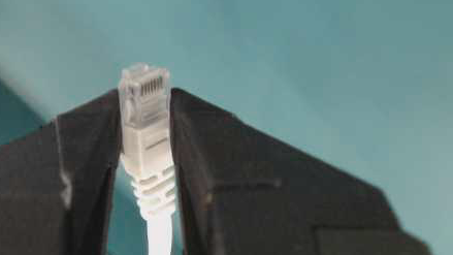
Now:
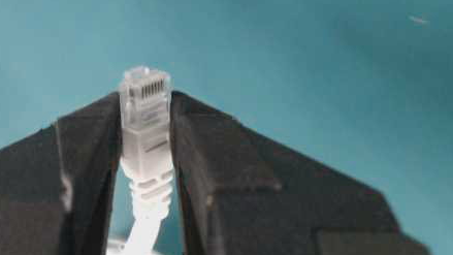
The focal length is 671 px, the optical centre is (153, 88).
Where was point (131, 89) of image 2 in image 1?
moved
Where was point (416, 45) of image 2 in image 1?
out of view
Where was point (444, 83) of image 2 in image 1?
out of view
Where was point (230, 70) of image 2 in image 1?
out of view
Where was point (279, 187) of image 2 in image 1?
on the gripper
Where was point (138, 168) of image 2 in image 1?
moved
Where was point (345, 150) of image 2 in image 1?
out of view
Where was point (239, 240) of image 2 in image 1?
on the gripper
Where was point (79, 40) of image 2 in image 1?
out of view
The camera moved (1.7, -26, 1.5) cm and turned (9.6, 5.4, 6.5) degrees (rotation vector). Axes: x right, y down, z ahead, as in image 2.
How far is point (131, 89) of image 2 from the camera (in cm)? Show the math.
Same point in image 1: it moved, so can't triangulate
Depth ~ 15.4 cm
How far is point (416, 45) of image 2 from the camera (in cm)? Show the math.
Same point in image 1: out of view, so can't triangulate
Depth ~ 23.8 cm
